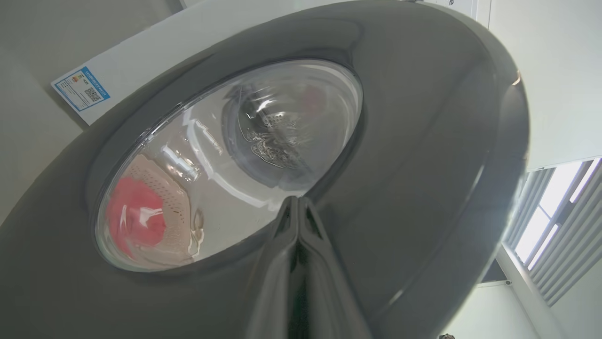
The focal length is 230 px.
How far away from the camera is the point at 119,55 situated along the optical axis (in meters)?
0.367

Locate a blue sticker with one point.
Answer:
(81, 89)
